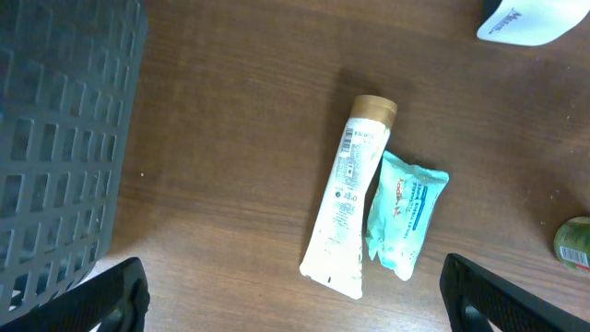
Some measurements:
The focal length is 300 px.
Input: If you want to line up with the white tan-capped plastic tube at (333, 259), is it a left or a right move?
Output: right
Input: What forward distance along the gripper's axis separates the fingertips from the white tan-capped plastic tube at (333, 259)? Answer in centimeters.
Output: 17.6
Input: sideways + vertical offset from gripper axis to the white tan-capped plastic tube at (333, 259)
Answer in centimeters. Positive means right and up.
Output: [4.1, -16.1]
